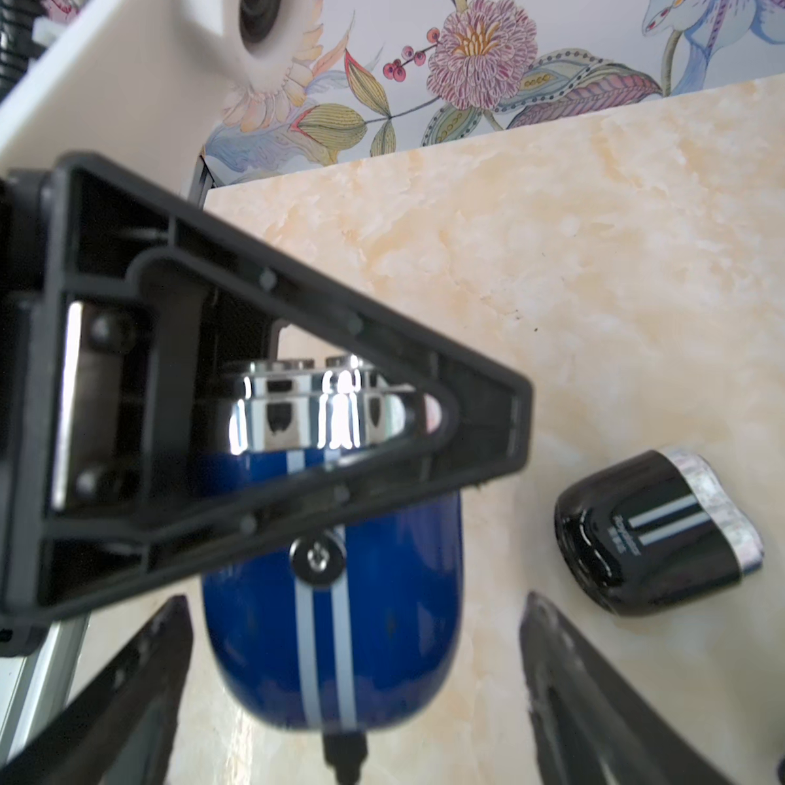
fingertips to the black shaver at (659, 538) along approach axis (centimeters) = 7
the black shaver at (659, 538) L-R distance from jaws (centimeters) = right: 12
